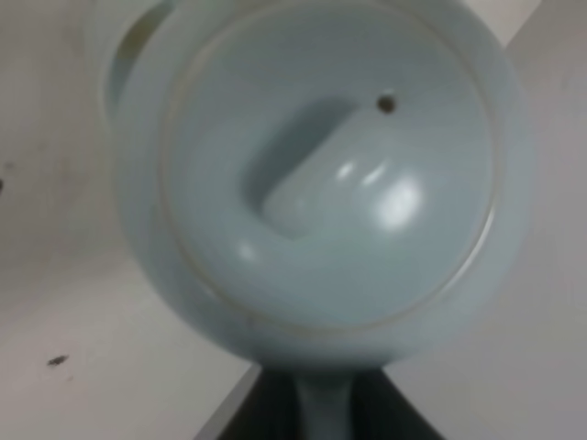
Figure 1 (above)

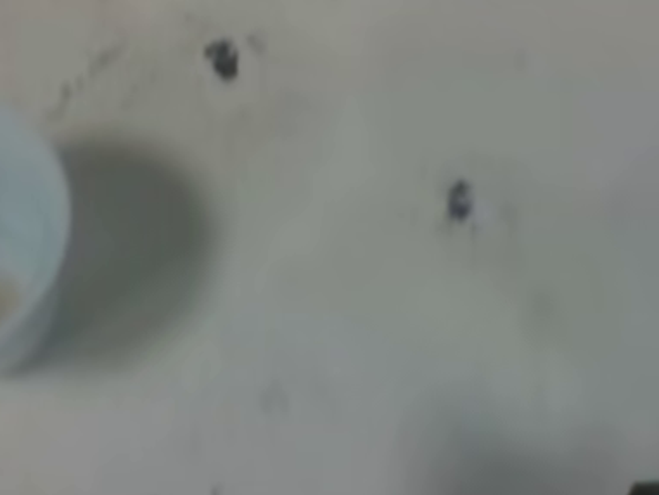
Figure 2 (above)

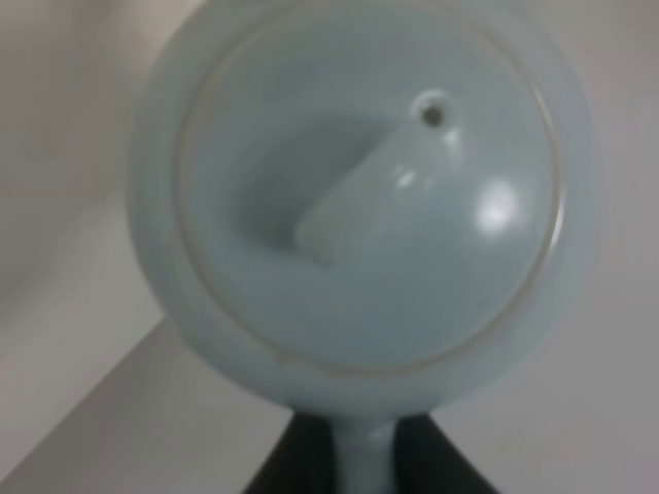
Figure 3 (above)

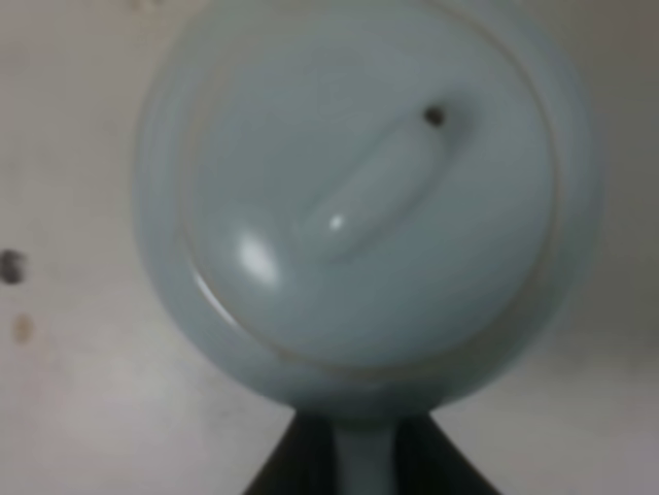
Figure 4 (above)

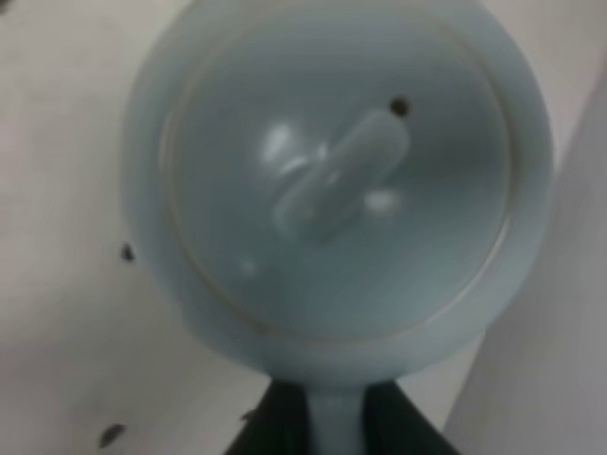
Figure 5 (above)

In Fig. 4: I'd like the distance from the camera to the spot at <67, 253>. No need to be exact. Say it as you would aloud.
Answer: one hundred seventy-six millimetres
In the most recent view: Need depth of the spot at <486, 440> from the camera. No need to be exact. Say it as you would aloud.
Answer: four hundred fifty-four millimetres
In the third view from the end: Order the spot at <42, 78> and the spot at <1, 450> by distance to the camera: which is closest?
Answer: the spot at <42, 78>
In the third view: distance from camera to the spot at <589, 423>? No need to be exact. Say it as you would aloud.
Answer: three hundred sixty-eight millimetres
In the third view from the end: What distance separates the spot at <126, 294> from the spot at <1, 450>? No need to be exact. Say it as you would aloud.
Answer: ninety millimetres
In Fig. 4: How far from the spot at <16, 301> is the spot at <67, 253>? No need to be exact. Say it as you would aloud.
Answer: twenty-one millimetres
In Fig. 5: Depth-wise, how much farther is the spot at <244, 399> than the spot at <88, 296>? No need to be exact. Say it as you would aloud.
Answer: seventy-three millimetres
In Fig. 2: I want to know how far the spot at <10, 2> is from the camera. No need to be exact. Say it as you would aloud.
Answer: two hundred seventy-four millimetres
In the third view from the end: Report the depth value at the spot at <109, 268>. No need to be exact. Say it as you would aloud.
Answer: two hundred sixty-four millimetres
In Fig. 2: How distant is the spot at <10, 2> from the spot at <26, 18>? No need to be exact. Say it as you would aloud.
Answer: seven millimetres
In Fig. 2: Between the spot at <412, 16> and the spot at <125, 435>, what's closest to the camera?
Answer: the spot at <125, 435>
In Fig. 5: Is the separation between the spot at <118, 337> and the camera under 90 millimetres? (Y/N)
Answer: N
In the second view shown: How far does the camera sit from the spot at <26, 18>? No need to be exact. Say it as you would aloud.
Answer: two hundred seventy-two millimetres
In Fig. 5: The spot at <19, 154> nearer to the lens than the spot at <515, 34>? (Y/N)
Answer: Y
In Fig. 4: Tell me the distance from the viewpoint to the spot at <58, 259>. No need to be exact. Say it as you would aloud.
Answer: one hundred seventy-seven millimetres
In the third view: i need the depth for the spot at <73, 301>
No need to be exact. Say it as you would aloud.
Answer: two hundred fifty-nine millimetres
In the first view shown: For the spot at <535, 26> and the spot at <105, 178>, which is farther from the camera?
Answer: the spot at <535, 26>
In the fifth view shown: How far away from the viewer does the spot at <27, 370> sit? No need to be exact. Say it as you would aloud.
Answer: two hundred six millimetres
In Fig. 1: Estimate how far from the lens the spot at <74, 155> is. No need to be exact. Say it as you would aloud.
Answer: two hundred sixteen millimetres
